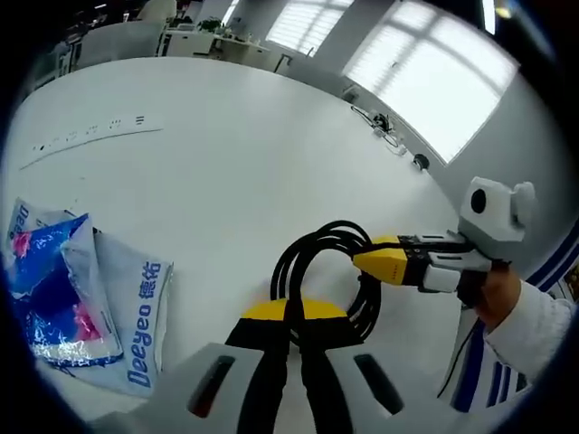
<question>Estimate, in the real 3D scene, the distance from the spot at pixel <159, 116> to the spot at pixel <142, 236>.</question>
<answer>8.3 in.</answer>
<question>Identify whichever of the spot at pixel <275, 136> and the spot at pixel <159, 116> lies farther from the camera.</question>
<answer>The spot at pixel <275, 136>.</answer>
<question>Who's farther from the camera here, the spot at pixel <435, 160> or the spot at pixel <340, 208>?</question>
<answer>The spot at pixel <435, 160>.</answer>
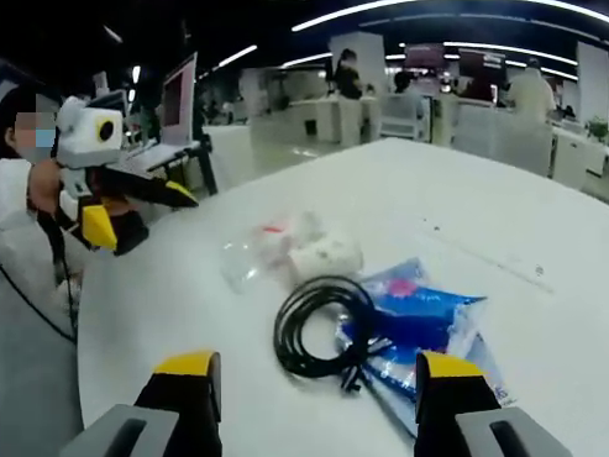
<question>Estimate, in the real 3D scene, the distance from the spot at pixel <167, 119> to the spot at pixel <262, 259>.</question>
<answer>25.9 in.</answer>
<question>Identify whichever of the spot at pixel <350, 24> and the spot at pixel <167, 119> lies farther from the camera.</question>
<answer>The spot at pixel <350, 24>.</answer>
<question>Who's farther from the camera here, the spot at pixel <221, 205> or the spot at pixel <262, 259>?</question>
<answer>The spot at pixel <221, 205>.</answer>
